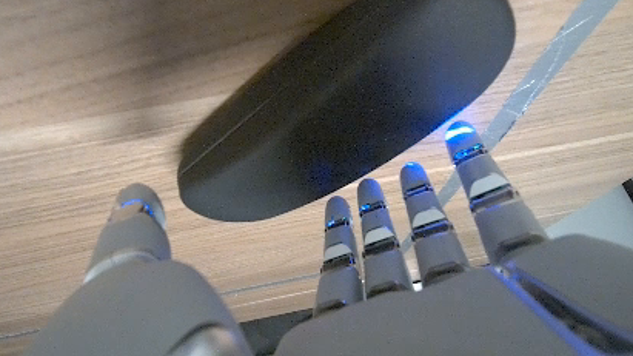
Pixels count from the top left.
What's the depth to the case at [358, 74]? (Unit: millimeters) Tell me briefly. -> The camera sees the case at [358, 74] at a depth of 122 mm.
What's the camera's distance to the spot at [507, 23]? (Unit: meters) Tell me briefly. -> From the viewpoint of this photo, the spot at [507, 23] is 0.122 m away.
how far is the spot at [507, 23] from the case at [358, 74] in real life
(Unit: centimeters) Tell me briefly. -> The spot at [507, 23] lies at a distance from the case at [358, 74] of about 5.1 cm.
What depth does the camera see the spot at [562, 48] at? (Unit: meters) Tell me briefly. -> The spot at [562, 48] has a depth from the camera of 0.175 m.
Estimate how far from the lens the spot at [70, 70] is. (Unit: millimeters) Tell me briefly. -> Seen from the camera, the spot at [70, 70] lies at a depth of 123 mm.
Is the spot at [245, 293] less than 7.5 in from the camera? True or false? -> False.
